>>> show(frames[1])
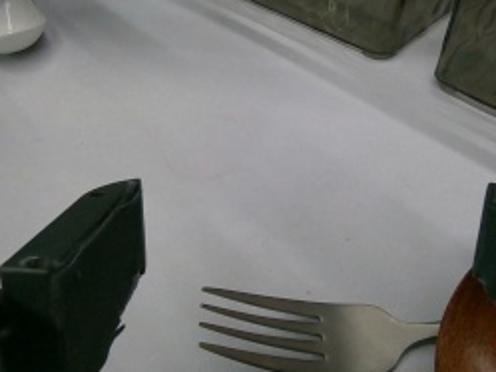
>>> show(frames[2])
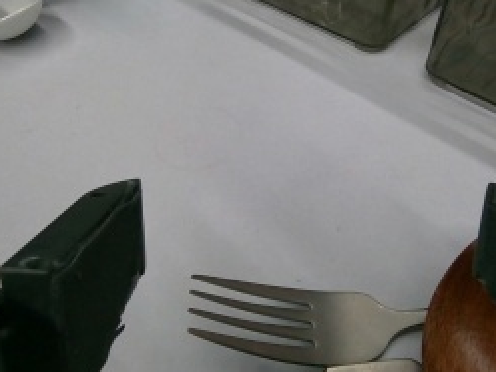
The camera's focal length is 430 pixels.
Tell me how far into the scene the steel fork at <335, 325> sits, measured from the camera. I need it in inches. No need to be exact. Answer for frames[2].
5

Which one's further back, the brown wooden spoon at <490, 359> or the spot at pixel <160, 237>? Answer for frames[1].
spot at pixel <160, 237>

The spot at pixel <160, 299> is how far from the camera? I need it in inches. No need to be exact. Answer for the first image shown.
6

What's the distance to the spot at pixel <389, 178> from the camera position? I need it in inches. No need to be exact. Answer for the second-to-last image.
7

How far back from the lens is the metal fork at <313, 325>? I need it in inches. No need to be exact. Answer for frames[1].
5

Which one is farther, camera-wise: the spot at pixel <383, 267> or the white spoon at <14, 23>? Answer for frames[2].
white spoon at <14, 23>

